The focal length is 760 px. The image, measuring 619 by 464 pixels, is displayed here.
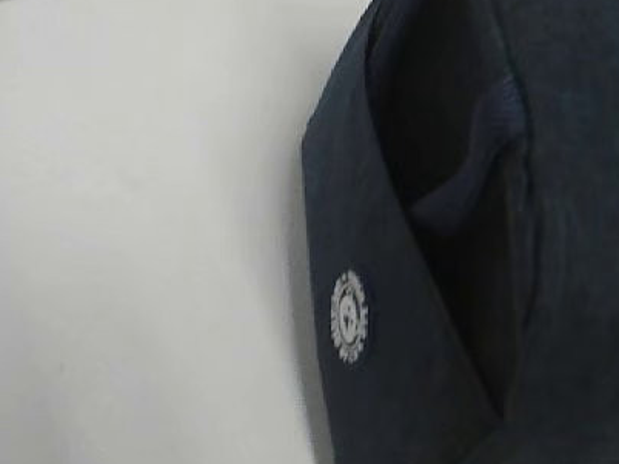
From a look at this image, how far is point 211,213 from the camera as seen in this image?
398 millimetres

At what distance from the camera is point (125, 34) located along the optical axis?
467mm

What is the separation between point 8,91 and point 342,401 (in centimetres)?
26.7

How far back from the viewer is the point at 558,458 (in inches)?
8.51

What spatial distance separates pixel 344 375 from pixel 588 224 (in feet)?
0.446

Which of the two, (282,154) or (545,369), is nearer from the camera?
(545,369)

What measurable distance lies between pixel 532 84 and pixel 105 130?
0.280 metres

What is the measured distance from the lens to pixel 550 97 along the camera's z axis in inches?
8.08

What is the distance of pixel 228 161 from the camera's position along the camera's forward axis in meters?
0.419

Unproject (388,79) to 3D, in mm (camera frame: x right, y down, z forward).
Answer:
(31, -59, 288)

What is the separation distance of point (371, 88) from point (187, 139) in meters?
0.161

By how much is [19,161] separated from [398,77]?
22.5 cm

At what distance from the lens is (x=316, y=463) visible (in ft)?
1.085

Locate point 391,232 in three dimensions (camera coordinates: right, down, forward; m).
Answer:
(0.028, 0.000, 0.263)

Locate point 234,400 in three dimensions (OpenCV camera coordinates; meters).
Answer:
(-0.033, 0.073, 0.343)

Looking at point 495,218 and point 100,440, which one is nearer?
point 495,218

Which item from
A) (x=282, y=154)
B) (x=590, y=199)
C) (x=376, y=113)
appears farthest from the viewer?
(x=282, y=154)

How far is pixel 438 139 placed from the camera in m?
0.248

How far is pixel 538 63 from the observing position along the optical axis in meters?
0.210

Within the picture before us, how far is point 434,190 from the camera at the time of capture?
9.68 inches

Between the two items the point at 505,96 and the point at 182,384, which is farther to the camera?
the point at 182,384

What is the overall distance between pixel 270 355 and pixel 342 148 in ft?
0.342

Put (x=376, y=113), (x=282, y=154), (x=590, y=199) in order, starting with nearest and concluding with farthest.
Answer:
(x=590, y=199), (x=376, y=113), (x=282, y=154)
